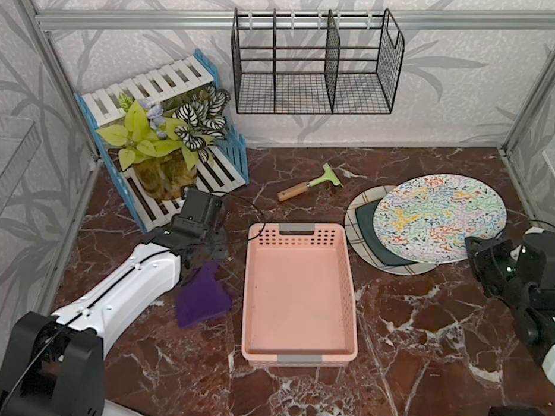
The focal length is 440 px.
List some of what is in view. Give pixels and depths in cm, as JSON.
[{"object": "blue white slatted crate", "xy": [97, 105], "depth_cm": 92.7}, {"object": "black wire basket", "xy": [282, 62], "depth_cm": 107.0}, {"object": "potted plant glass vase", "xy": [162, 142], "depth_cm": 93.2}]
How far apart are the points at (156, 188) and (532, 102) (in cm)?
98.5
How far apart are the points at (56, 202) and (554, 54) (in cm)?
125.8
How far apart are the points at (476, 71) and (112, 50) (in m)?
0.892
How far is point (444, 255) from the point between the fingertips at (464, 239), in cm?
5.3
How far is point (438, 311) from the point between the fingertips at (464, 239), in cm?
19.5
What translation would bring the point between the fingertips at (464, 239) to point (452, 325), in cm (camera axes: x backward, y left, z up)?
-8.8, -1.2, -19.0
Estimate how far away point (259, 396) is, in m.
0.823
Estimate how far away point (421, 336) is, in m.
0.893
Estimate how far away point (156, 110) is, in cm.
90.6
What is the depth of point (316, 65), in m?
1.074
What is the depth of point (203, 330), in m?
0.894
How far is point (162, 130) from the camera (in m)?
0.946
